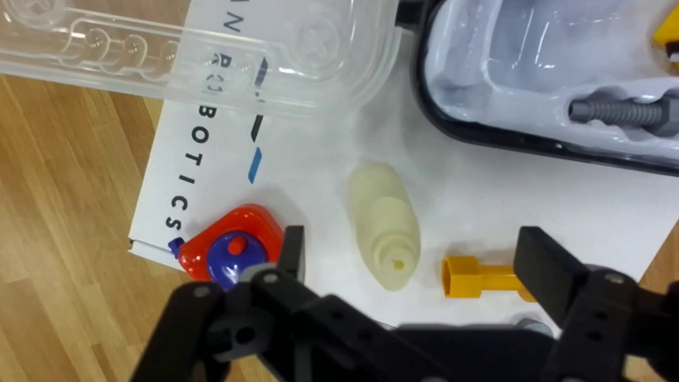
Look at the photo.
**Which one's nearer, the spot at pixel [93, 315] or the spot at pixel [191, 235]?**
spot at pixel [191, 235]

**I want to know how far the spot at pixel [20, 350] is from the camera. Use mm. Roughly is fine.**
394

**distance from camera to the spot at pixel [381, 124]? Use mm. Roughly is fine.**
229

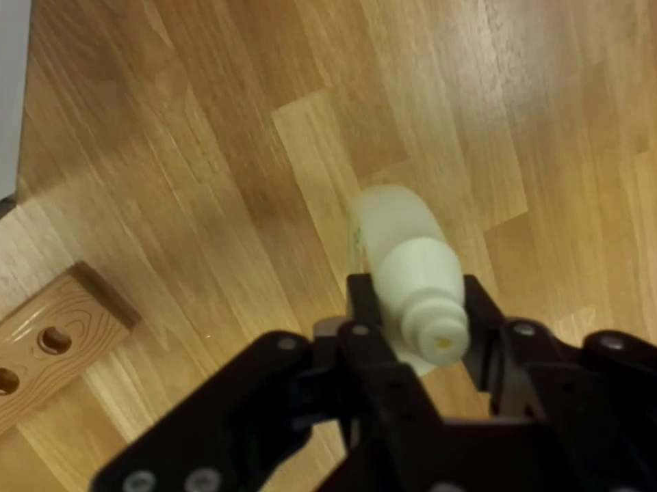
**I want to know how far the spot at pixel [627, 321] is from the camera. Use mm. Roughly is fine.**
297

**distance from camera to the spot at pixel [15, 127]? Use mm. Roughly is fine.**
192

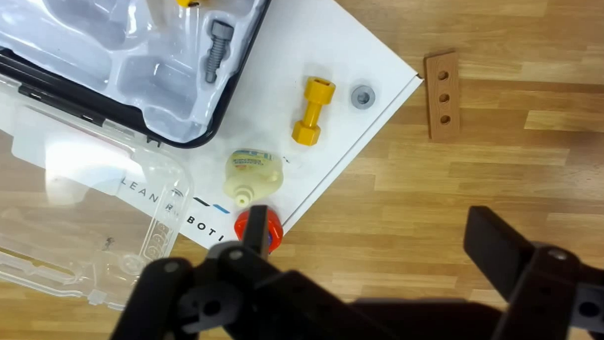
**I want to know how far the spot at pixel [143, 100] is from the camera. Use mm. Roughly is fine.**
341

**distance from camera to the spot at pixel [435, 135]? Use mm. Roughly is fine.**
512

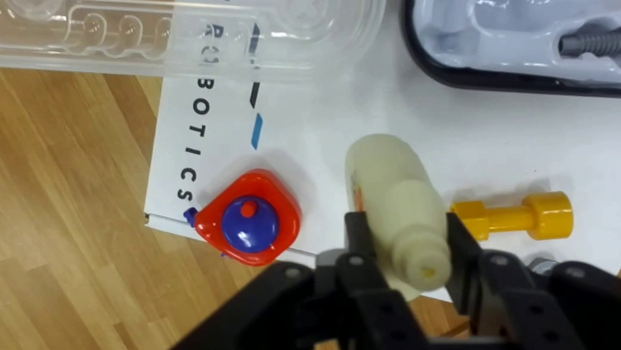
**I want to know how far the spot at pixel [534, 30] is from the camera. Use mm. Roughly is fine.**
205

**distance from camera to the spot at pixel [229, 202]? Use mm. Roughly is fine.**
260

